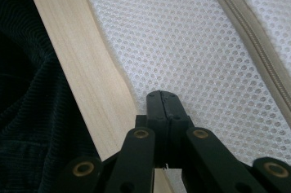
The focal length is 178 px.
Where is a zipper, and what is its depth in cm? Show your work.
Pixel: (259, 58)
Edges: (268, 87), (289, 75)
Apparent size = sqrt((289 - 268)^2 + (87 - 75)^2) = 24 px
Actual size ≈ 1.4 cm
Depth = focal length * actual size / apparent size = 178 * 1.4 / 24 = 10.4 cm
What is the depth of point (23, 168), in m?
0.14
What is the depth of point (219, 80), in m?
0.11
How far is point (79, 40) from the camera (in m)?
0.12
